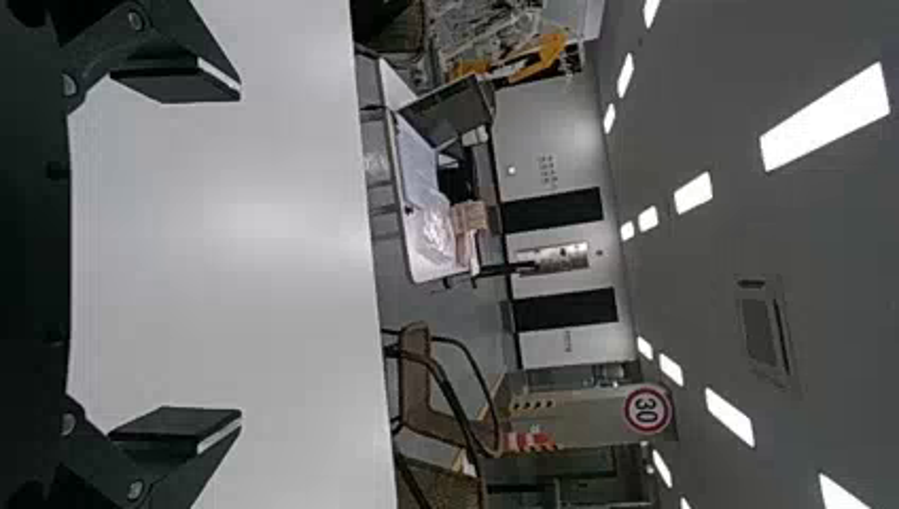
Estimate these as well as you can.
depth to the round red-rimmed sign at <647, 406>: 444.4 cm
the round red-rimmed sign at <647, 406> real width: 43.6 cm
